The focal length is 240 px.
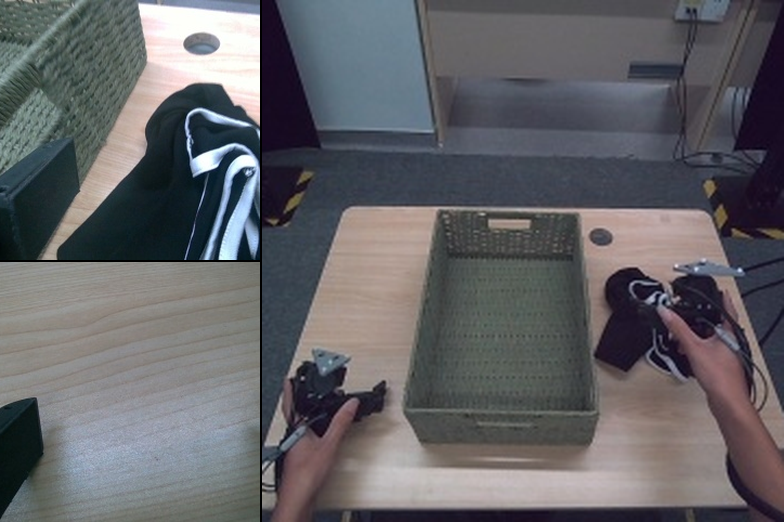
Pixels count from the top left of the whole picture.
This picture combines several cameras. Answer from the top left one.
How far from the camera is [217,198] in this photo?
0.432 feet

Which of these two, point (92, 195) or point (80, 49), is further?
point (92, 195)

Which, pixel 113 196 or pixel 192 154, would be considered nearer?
pixel 192 154

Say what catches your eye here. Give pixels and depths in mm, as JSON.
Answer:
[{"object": "cloth", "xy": [188, 179], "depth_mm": 153}]

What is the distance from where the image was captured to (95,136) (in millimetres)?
232

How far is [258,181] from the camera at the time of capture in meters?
0.130

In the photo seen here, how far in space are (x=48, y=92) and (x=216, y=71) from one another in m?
0.197

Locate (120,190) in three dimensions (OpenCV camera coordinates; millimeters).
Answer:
(-7, 48, 191)

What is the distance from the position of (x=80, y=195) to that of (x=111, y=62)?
0.127 m

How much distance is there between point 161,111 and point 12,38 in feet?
0.976

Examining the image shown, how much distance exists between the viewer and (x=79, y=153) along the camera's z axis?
21.4 cm

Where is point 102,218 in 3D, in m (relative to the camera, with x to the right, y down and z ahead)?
(-0.020, 0.067, 0.183)

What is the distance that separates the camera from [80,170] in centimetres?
22.2

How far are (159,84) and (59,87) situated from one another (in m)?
0.138

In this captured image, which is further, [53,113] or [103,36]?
[103,36]

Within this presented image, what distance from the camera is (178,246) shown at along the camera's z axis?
0.461ft

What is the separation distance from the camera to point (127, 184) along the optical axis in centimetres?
19.1

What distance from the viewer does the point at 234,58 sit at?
284mm
